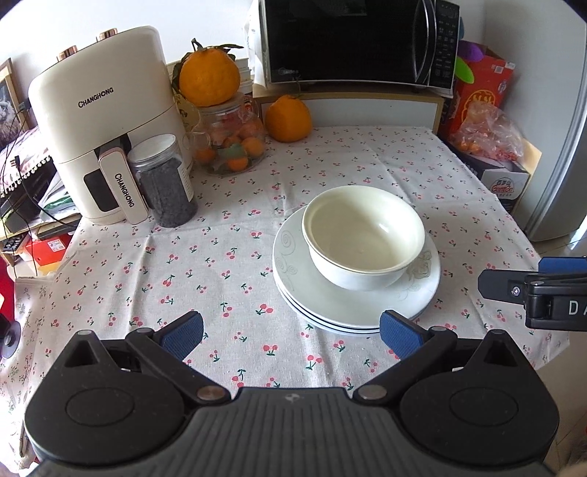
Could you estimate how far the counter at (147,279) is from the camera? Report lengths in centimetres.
30.7 cm
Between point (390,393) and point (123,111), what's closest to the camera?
Point (390,393)
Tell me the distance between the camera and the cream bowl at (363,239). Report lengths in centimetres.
27.9 cm
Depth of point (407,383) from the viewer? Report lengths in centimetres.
6.2 cm
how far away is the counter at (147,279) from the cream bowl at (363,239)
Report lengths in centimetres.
26.2 cm
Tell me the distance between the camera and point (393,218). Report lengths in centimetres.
26.6 cm
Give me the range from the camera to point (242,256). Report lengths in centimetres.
32.5 cm
